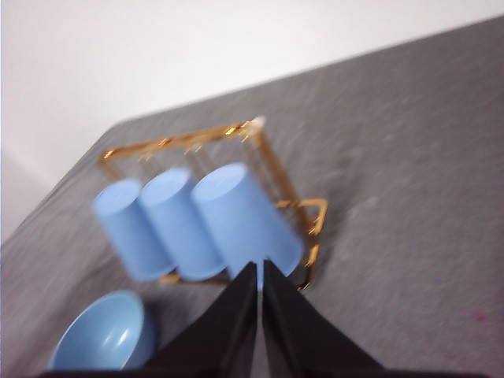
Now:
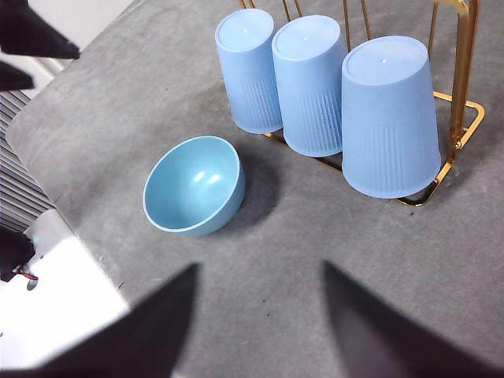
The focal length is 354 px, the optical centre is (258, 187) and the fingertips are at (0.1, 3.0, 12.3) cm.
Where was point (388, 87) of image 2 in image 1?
[228, 195]
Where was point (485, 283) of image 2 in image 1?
[376, 329]
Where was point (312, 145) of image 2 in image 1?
[203, 267]
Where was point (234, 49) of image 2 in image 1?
[111, 211]
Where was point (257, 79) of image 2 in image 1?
[138, 229]
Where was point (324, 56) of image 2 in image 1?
[182, 192]
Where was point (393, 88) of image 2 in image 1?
[231, 195]
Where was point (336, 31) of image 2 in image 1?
[187, 174]
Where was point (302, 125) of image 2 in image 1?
[189, 253]
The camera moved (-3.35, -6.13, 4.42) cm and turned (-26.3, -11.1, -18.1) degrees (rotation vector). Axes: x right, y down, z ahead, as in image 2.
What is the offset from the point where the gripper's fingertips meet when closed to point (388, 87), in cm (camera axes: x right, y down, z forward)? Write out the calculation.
In image 1: (228, 195)
Lens distortion: small
Corrected for the turn = (228, 195) rotated by (26.3, 11.1, 18.1) degrees = (324, 25)
Disparity in x = 324 - 388 = -64 px
Pixels from centre = 324 - 258 = 66 px
Depth = (focal length * move right - pixels from centre * move ahead) / disparity = (354 * (-3.35) - 66 * 4.42) / (-64) = (-1185.9 - 291.72) / (-64) = -1477.62 / (-64) = 23.1 cm
Right of the camera = (x - centre x) * depth / focal length = (388 - 258) * 23.1 / 354 = 8.5 cm
Down from the camera = (y - centre y) * depth / focal length = (87 - 187) * 23.1 / 354 = -6.5 cm
From the fingertips = (right, down, depth) - fingertips = (8.5, -6.5, 23.1) - (0.1, 3.0, 12.3) = (8.4, -9.5, 10.8) cm
Would the fingertips close on that exact spot? no
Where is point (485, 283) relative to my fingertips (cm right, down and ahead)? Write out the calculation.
In image 1: (376, 329)
Lens distortion: small
Corrected for the turn = (376, 329) rotated by (26.3, 11.1, 18.1) degrees = (417, 205)
Disparity in y = 205 - 283 = -78 px
Pixels from centre = 205 - 187 = 18 px
Depth = (focal length * move down - pixels from centre * move ahead) / disparity = (354 * (-6.13) - 18 * 4.42) / (-78) = (-2170.02 - 79.56) / (-78) = -2249.58 / (-78) = 28.8 cm
Right of the camera: about 18.3 cm
Down from the camera: about 7.8 cm
From the fingertips = (right, down, depth) - fingertips = (18.3, 7.8, 28.8) - (0.1, 3.0, 12.3) = (18.2, 4.8, 16.5) cm
Would the fingertips close on that exact spot? no
